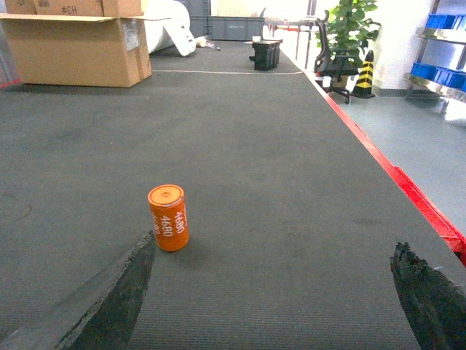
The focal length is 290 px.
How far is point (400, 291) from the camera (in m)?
0.095
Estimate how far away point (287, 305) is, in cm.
33.6
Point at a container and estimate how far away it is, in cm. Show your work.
Pixel: (165, 198)
Endpoints: (164, 185), (173, 251)
Span in pixels = √((173 − 164)² + (251 − 185)²) = 67 px
True span ≈ 9.0 cm
Depth = focal length × true span ÷ span in pixels = 290 × 9.0 ÷ 67 = 39.0 cm
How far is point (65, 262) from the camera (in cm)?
38.1
